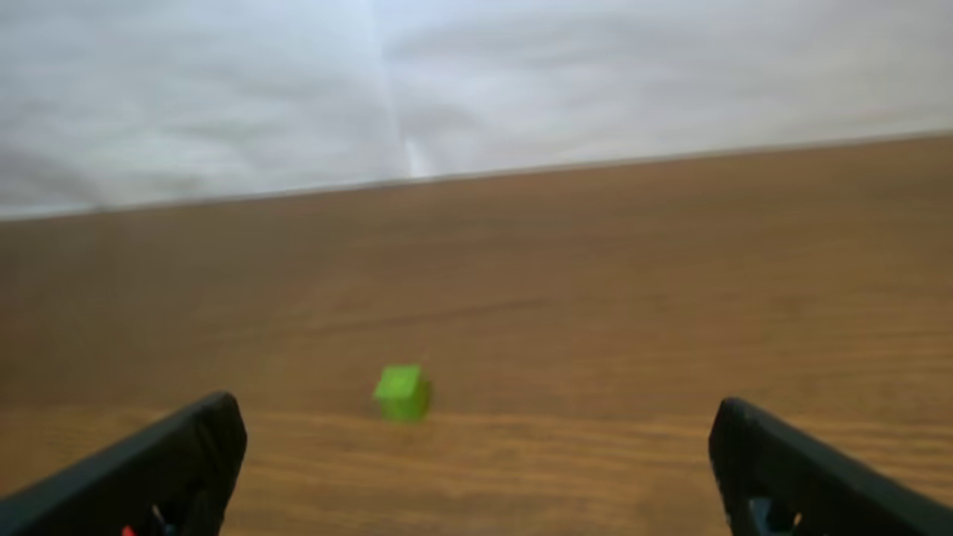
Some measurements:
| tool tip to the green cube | 24 cm |
